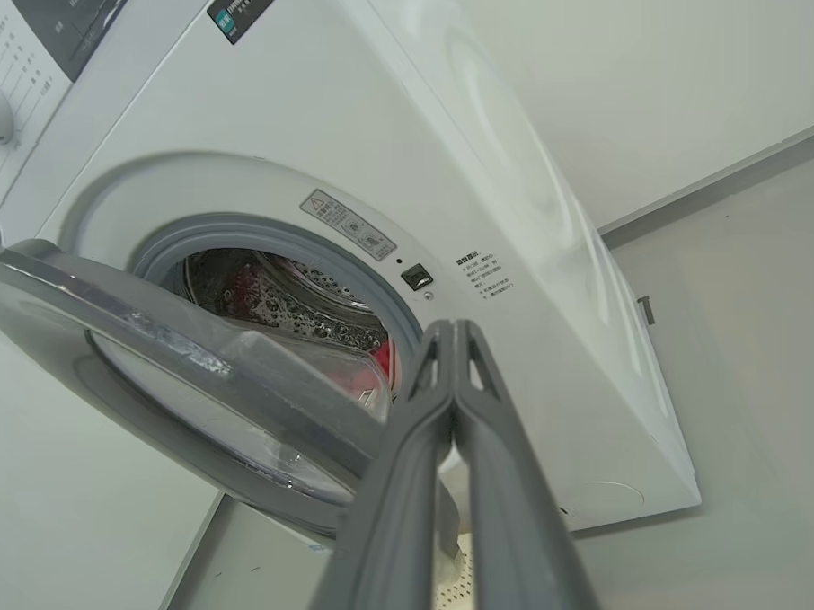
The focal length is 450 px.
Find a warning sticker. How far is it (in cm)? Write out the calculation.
Pixel: (322, 207)
Edges: (309, 198), (391, 253)
Size in pixels = √((391 − 309)² + (253 − 198)²) = 99 px
Physical size ≈ 7.4 cm
Distance from the camera = focal length × physical size / size in pixels = 450 × 7.4 / 99 = 33.6 cm
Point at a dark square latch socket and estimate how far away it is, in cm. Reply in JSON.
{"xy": [419, 278], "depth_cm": 36.1}
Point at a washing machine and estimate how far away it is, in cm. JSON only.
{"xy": [239, 182], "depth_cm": 33.4}
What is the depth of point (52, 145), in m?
0.32
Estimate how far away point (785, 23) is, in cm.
66.4
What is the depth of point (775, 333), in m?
0.60
